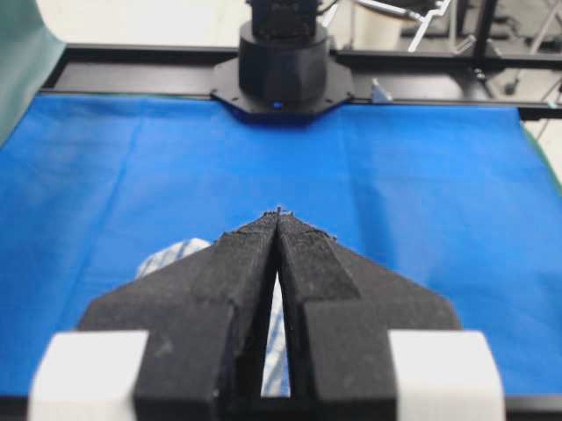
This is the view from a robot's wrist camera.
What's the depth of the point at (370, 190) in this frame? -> 0.682 meters
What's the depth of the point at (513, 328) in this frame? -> 0.504 meters
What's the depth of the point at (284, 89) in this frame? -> 0.810 meters
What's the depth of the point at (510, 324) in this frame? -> 0.509 meters
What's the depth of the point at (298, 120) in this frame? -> 0.807 meters
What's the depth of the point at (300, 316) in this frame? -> 0.097 meters
